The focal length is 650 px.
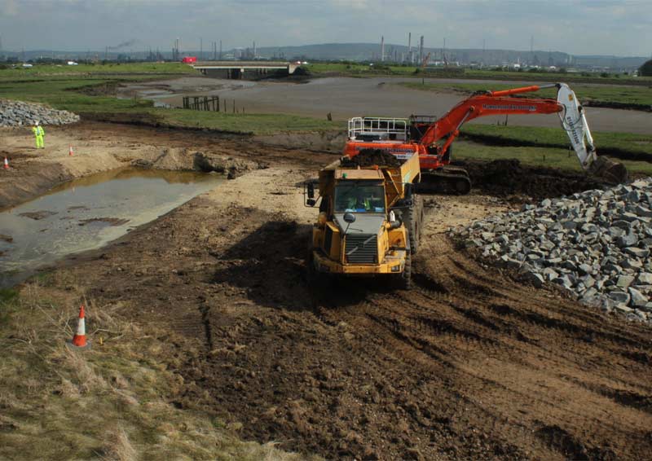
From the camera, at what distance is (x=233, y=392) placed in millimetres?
9977

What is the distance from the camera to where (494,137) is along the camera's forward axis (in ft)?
119

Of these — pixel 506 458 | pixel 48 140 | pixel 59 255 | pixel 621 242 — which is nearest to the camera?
pixel 506 458

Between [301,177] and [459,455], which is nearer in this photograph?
[459,455]

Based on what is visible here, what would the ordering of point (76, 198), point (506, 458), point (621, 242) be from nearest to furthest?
point (506, 458) → point (621, 242) → point (76, 198)

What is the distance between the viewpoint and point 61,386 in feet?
30.7

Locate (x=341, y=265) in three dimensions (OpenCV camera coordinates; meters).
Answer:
(0.32, 0.69, 12.98)

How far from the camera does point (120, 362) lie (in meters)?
10.6

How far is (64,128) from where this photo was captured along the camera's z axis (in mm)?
41844

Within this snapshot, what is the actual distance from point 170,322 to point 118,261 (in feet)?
16.2

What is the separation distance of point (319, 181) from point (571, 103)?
34.1 ft

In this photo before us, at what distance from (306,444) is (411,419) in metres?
1.60

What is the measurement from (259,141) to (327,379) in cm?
2822

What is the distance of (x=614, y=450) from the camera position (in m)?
8.43

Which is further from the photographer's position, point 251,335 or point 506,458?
point 251,335

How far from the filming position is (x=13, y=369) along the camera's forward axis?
9898mm

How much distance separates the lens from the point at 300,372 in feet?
34.6

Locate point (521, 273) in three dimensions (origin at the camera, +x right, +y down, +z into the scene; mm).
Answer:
(4436, 972, 14750)

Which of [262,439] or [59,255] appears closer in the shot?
[262,439]

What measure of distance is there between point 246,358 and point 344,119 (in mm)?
39205

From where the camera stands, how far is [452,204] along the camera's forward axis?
897 inches

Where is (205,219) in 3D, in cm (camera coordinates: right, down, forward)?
(-390, -36, 2108)

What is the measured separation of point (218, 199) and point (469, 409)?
1604cm
